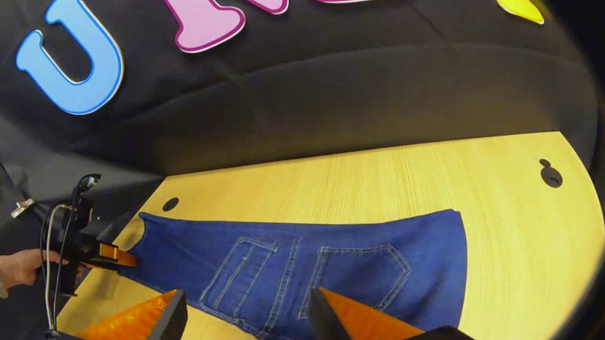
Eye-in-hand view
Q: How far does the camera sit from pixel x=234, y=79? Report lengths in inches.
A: 14.7 in
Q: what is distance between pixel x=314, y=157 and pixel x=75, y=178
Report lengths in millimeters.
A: 734 mm
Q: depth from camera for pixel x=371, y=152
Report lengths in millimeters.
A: 492 mm
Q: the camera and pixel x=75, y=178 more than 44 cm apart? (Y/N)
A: Y
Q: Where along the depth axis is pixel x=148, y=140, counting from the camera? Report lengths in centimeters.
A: 48.9 cm
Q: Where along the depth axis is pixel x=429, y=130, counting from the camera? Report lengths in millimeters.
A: 424 mm
